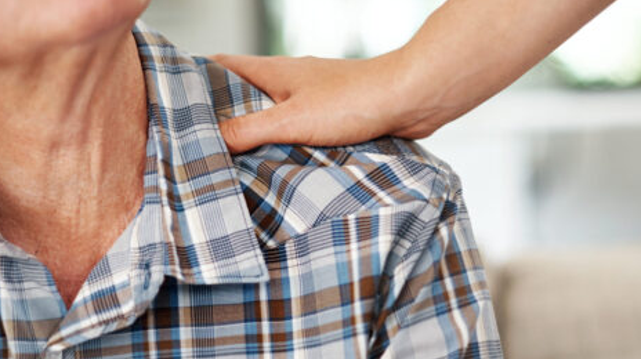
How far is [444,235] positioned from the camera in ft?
2.75

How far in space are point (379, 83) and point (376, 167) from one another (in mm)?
81

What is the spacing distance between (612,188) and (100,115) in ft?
8.19

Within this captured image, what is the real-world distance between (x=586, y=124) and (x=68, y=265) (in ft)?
8.11

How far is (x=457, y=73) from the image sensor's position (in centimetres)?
85

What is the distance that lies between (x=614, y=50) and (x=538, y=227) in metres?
0.66

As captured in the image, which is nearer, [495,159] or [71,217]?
[71,217]

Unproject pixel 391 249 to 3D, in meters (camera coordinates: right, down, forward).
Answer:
(0.06, 0.06, 0.82)

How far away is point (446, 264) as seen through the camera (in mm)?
841

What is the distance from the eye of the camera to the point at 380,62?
2.90 feet

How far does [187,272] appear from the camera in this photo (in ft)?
2.65

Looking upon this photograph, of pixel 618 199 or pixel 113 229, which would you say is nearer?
pixel 113 229

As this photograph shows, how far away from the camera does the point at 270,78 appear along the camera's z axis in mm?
962

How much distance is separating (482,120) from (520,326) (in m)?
1.65

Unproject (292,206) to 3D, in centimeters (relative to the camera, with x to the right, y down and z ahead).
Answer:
(-3, 2, 85)

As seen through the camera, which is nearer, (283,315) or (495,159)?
(283,315)

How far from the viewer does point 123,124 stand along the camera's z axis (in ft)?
2.95

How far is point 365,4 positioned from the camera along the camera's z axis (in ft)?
10.4

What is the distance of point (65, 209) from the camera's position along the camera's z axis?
90cm

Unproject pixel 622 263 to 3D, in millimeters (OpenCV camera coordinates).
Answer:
(535, 149, 1590)

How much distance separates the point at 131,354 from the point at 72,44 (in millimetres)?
271
